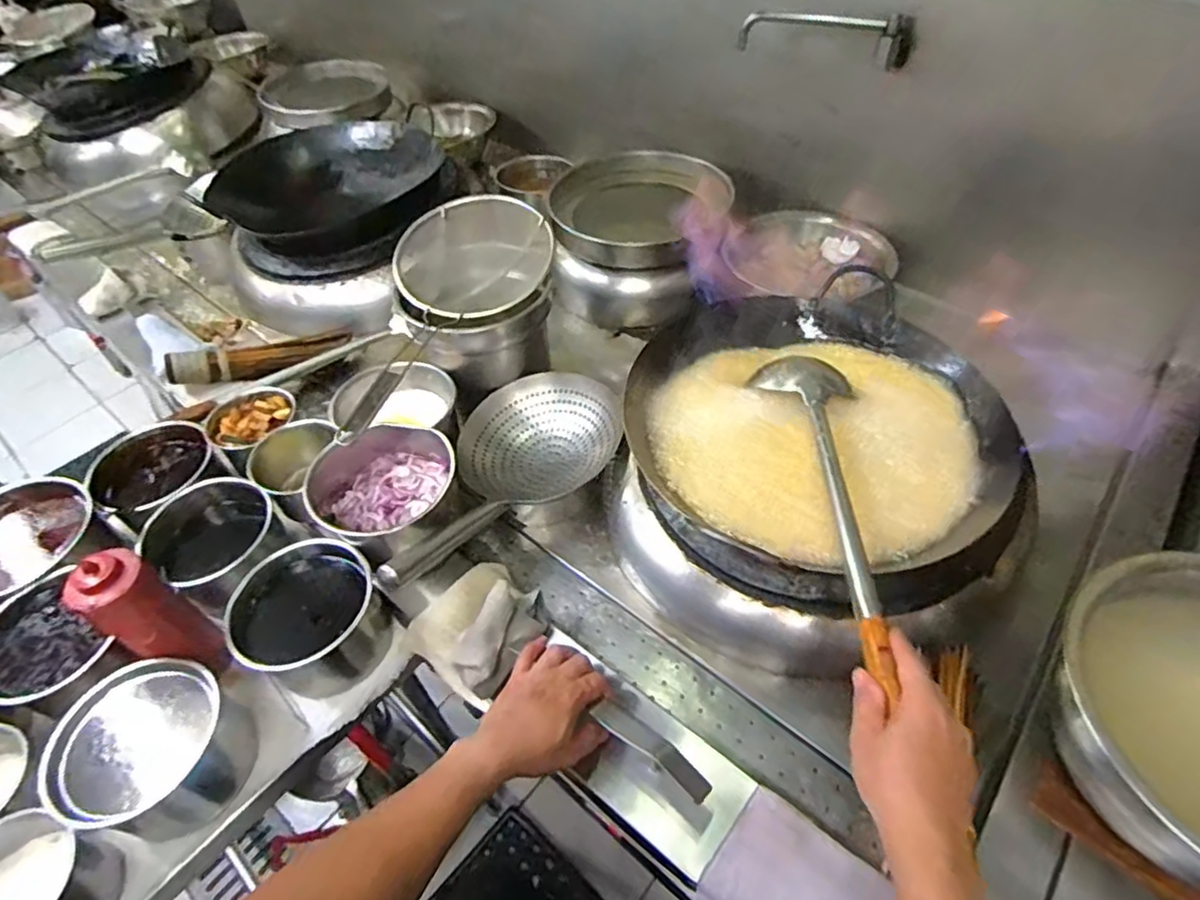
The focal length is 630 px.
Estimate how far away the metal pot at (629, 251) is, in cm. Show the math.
Endpoints: (546, 203), (733, 203)
Actual size: about 35.2 cm
Size in pixels = 733 - 546 = 187 px
Distance = focal length * actual size / size in pixels = 630 * 35.2 / 187 = 118.6 cm
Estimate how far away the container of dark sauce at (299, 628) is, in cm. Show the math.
Endpoints: (225, 621), (393, 621)
Actual size: about 19.3 cm
Size in pixels = 393 - 225 = 168 px
Distance = focal length * actual size / size in pixels = 630 * 19.3 / 168 = 72.4 cm
